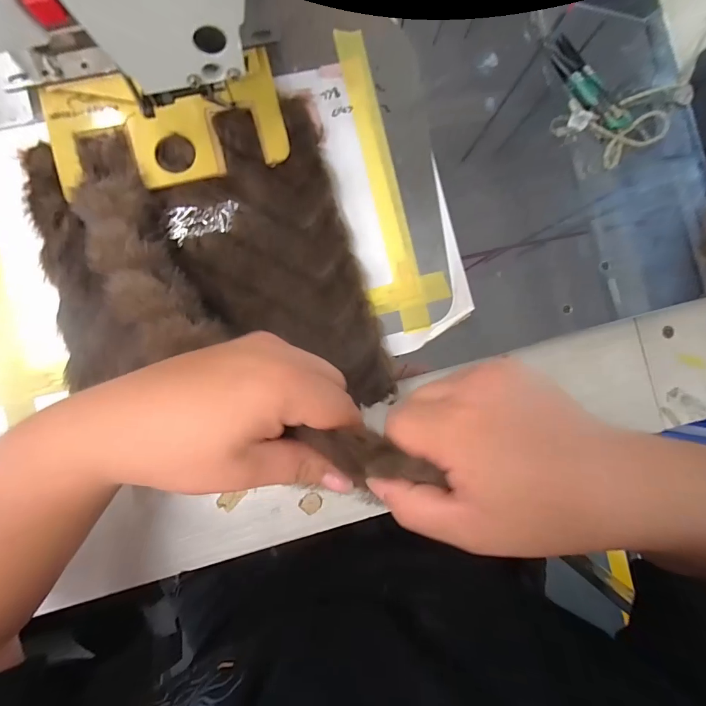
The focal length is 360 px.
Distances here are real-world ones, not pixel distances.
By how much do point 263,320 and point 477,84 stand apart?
0.940ft

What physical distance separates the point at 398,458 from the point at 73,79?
0.377 m

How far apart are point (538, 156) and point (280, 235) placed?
0.811ft

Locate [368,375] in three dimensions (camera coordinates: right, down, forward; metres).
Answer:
(0.013, 0.018, 0.293)

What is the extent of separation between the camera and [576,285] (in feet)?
1.074

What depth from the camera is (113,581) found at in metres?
0.309

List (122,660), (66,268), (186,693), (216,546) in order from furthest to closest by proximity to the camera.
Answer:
(122,660) → (216,546) → (66,268) → (186,693)

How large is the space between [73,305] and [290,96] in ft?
0.799

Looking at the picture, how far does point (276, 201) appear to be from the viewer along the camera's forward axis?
0.294 meters

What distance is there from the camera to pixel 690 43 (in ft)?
1.117

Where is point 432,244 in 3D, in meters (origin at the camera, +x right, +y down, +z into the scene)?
(0.070, -0.096, 0.314)

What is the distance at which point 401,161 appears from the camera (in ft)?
1.023

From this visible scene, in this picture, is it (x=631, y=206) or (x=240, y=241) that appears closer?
(x=240, y=241)

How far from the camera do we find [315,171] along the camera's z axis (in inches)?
11.61

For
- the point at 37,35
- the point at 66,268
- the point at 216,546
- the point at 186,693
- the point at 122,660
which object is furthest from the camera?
the point at 122,660

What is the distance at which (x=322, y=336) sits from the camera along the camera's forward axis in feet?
0.953

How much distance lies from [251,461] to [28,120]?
13.89 inches

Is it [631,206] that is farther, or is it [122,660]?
[122,660]

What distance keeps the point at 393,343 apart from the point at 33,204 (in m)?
0.307

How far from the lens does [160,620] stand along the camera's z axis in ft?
1.781

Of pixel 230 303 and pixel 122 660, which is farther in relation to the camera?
pixel 122 660

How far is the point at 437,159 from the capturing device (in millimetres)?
315

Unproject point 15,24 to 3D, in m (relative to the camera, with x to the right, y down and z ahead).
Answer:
(-0.159, -0.155, 0.168)
